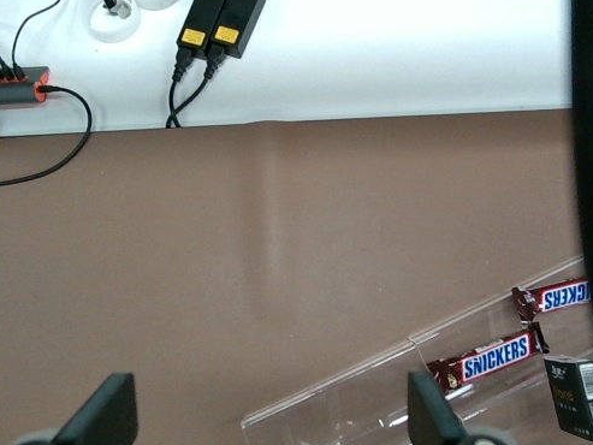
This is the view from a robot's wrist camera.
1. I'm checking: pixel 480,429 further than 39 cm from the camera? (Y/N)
Y
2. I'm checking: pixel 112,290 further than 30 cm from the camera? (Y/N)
Y
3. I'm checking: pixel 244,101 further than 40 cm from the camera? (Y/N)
Y
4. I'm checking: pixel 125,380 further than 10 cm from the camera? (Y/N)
Y
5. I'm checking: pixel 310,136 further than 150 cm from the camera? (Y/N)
N
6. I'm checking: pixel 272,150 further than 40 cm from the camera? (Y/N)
Y
